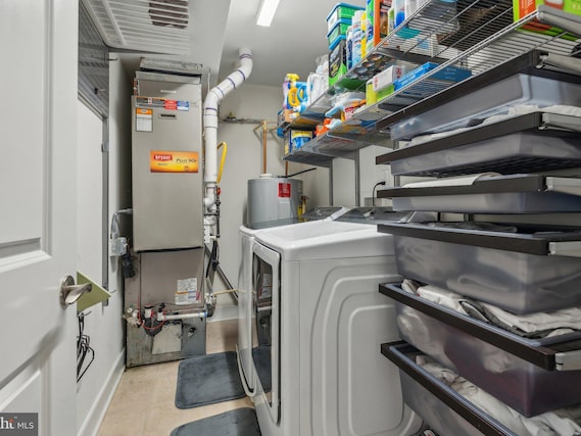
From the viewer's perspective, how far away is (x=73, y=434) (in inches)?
31.2

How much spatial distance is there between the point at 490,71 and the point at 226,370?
243 cm

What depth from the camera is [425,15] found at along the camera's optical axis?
1.02 metres

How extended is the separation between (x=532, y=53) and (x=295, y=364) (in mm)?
1096

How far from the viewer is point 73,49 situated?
78 cm

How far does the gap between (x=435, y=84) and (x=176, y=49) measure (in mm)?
1848

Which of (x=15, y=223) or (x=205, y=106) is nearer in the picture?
(x=15, y=223)

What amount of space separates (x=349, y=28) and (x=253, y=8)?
3.19 feet

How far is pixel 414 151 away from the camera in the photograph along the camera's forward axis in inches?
38.7

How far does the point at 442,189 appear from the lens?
86cm

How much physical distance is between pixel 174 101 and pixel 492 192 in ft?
7.82

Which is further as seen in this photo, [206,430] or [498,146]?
[206,430]

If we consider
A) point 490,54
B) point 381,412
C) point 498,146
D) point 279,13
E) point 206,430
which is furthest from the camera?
point 279,13

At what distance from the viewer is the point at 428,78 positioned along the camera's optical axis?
3.60 feet

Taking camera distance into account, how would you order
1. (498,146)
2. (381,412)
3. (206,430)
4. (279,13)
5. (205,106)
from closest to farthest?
(498,146) → (381,412) → (206,430) → (279,13) → (205,106)

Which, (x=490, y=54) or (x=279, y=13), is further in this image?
(x=279, y=13)

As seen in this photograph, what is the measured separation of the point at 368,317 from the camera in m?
1.17

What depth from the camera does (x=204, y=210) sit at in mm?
2809

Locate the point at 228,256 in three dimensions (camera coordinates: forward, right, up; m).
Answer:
(3.47, -0.71, -0.44)

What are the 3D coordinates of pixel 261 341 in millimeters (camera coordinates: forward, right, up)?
(1511, -141, -611)

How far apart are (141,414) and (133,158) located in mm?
1739

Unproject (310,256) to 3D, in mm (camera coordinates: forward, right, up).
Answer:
(1110, 75, -141)

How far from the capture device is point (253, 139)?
3550 mm
